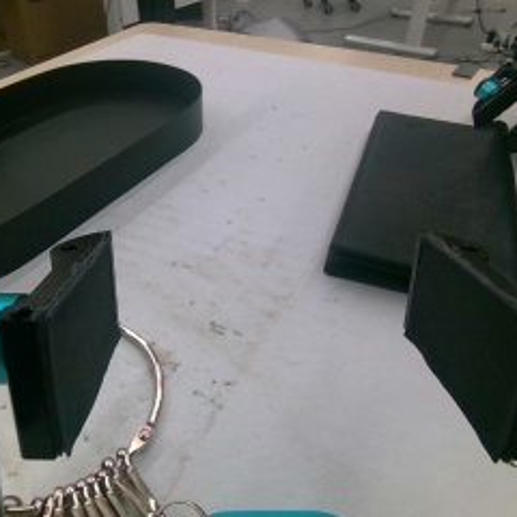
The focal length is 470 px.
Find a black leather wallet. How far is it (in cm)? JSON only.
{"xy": [431, 184], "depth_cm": 29.2}
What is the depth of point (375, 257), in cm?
23.9
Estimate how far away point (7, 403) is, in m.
0.192
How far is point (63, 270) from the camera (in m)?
0.087
